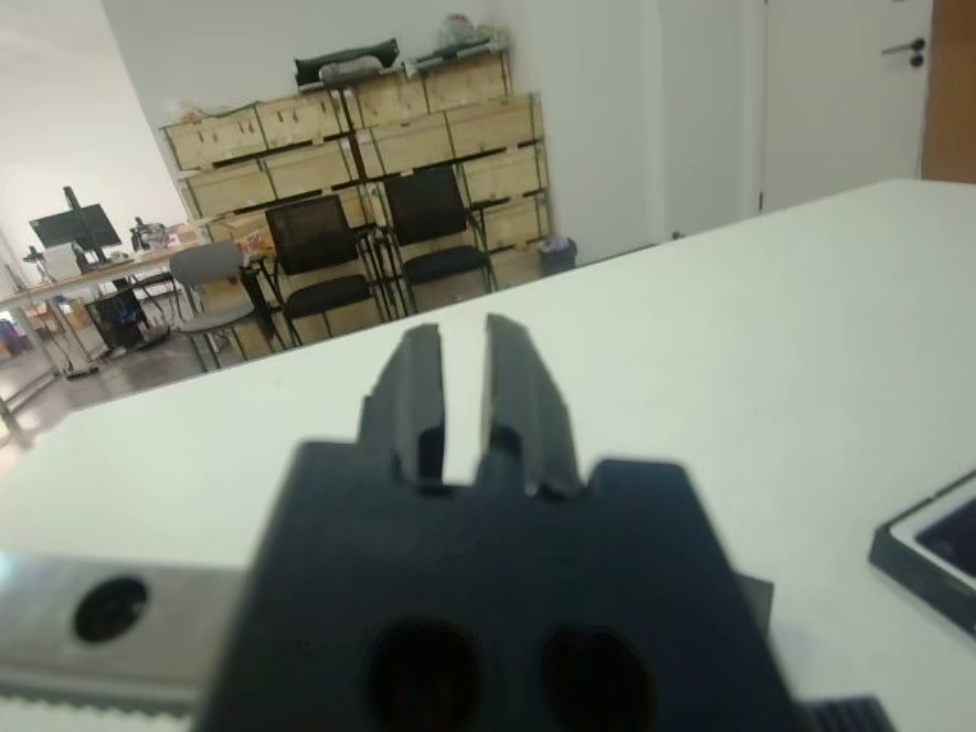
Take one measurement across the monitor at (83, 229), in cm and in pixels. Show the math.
True size ≈ 48.5 cm
Edge pixels: (41, 240), (111, 223)
Size in pixels = √((111 - 41)² + (240 - 223)²) = 72 px
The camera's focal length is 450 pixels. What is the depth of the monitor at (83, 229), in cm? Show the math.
Depth = focal length · true size / size in pixels = 450 · 48.5 / 72 = 303.1 cm
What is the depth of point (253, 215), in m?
2.544
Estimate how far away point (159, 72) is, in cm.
245.4
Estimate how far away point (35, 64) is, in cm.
278.8
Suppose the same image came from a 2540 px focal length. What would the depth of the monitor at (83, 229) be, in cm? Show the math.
Depth = focal length · true size / size in pixels = 2540 · 48.5 / 72 = 1711.0 cm
